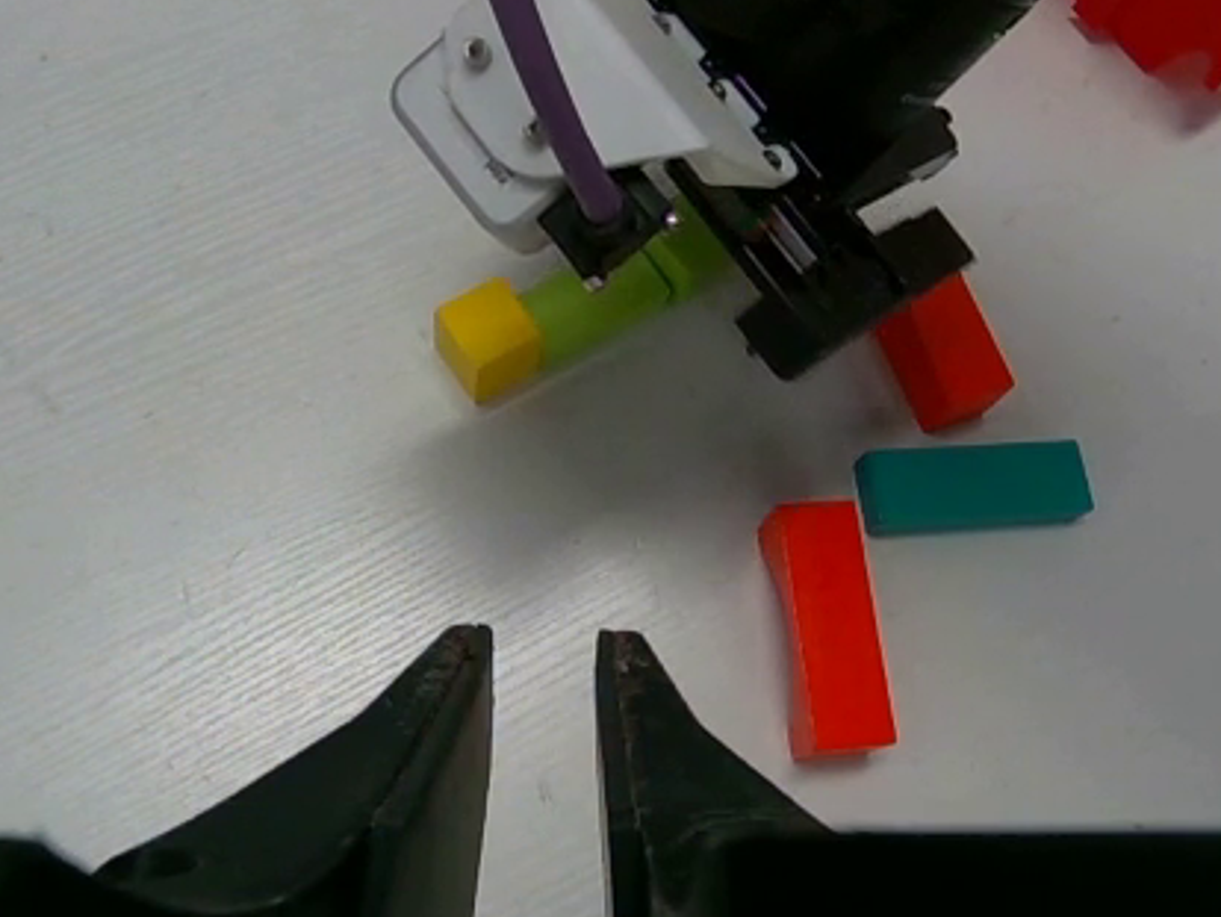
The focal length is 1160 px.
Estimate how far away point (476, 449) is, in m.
0.371
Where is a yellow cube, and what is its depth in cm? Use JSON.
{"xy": [491, 343], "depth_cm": 35.6}
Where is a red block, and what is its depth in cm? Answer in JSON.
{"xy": [812, 541], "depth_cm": 35.2}
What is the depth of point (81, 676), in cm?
33.4
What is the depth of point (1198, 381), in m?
0.414
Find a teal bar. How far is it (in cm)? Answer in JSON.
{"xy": [936, 485], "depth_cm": 37.6}
